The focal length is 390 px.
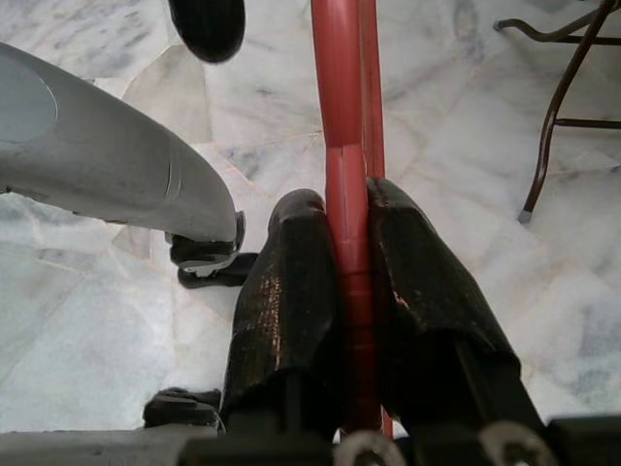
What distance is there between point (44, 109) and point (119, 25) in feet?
3.29

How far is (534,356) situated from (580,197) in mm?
415

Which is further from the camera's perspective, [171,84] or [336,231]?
[171,84]

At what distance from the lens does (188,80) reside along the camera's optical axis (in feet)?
3.22

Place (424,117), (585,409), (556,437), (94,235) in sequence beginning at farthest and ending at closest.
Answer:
(424,117)
(94,235)
(585,409)
(556,437)

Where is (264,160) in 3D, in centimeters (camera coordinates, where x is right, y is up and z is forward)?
(-11.2, 15.5, 89.5)

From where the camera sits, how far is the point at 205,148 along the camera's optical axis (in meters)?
0.91

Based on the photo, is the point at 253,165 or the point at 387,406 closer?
the point at 387,406

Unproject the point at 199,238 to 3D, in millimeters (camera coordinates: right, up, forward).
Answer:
(-129, -11, 443)

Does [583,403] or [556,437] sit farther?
[583,403]

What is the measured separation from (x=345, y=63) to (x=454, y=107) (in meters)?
1.11

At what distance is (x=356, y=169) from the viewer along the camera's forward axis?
0.248 ft

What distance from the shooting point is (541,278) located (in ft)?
2.81

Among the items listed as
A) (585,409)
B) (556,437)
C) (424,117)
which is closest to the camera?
(556,437)

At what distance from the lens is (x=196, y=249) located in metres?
0.47

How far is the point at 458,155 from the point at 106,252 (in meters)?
0.87

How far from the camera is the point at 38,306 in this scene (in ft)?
2.70

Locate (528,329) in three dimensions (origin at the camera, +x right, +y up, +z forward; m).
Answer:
(0.441, -0.207, 0.809)

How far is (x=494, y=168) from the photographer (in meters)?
0.98

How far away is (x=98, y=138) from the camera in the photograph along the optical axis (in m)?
0.27

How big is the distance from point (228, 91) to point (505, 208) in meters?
0.72

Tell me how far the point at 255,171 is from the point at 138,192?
23.14 inches

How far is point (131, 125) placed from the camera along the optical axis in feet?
0.96
